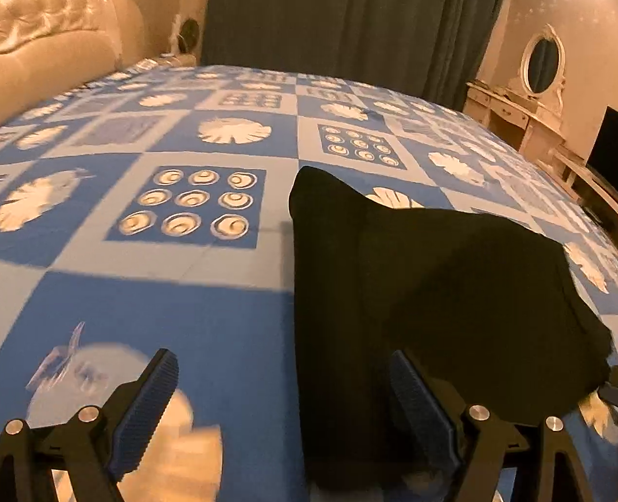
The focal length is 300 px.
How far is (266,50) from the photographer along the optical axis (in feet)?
8.28

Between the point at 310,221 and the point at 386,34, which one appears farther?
the point at 386,34

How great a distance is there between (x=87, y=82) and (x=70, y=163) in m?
1.00

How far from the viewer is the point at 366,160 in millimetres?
456

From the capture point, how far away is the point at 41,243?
0.20 m

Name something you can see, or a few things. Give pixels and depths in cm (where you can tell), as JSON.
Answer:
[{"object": "pants", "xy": [427, 295]}, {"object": "bed", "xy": [193, 305], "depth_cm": 19.0}, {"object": "oval mirror", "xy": [544, 62]}]

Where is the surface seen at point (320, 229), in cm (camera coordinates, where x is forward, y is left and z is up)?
(21.8, -0.9, 1.6)

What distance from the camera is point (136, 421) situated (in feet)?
0.21

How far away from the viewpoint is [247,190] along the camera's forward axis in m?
0.32

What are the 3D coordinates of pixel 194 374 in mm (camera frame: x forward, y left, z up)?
(151, 65, -71)

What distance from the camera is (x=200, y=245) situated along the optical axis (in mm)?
238

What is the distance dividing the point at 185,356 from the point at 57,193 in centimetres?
29.8

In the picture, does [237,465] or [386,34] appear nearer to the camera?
[237,465]

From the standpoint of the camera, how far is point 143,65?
45.24 inches

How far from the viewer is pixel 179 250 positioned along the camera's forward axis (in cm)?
22.9

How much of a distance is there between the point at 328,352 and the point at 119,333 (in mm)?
133

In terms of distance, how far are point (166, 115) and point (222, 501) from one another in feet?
2.09

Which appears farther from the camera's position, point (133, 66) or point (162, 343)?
point (133, 66)
